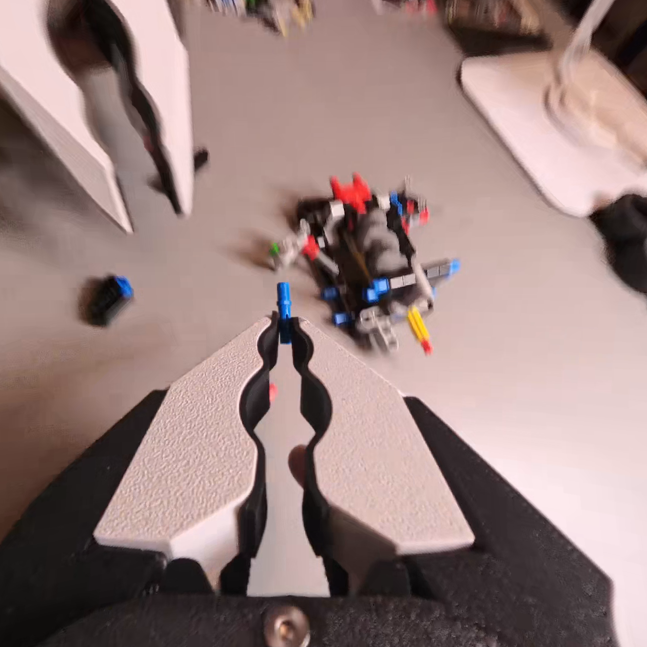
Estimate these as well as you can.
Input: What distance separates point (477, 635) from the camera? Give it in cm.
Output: 4.8
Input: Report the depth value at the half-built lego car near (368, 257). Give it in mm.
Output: 225
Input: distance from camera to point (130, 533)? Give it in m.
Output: 0.059
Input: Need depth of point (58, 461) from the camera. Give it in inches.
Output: 5.8
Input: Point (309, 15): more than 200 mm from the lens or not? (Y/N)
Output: Y
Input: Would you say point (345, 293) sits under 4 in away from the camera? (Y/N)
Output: N
